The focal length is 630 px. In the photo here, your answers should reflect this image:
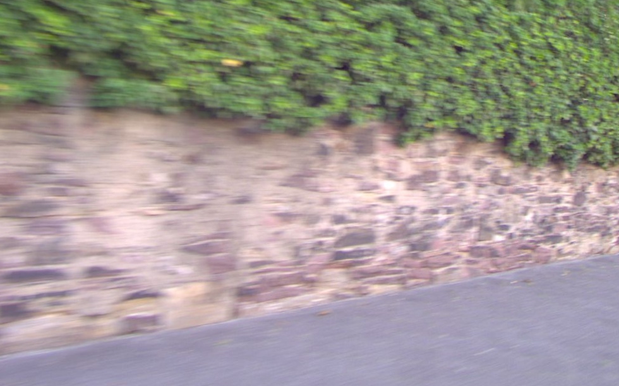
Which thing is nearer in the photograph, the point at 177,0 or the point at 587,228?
the point at 177,0

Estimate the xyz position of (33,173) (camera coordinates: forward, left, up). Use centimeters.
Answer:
(405, 176, 12)

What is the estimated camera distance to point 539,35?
684 cm

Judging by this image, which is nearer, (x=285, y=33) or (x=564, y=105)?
(x=285, y=33)

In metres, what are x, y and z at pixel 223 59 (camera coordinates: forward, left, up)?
(4.63, 0.64, 0.95)

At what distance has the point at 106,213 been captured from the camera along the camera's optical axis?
4.40 m

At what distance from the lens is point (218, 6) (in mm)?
4652

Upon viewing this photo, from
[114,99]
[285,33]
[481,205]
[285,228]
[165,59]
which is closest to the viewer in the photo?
[114,99]

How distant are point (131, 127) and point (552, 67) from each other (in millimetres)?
4879

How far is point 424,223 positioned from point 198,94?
292 cm

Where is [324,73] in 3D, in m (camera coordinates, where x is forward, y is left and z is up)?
(5.18, -0.13, 0.96)

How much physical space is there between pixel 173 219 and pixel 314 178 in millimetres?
1356

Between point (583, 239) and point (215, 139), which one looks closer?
point (215, 139)

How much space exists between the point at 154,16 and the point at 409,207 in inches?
122

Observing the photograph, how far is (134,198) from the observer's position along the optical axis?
4474 mm

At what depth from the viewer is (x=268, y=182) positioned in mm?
5175

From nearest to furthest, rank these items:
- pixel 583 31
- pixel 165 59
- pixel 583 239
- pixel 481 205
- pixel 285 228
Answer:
pixel 165 59
pixel 285 228
pixel 481 205
pixel 583 31
pixel 583 239

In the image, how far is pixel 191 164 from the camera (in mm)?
4747

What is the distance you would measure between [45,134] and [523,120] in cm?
496

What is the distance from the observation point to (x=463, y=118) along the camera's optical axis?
648cm

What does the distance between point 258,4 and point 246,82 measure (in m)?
0.57

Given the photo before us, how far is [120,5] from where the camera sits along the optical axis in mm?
4133

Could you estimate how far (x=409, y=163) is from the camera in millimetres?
6258
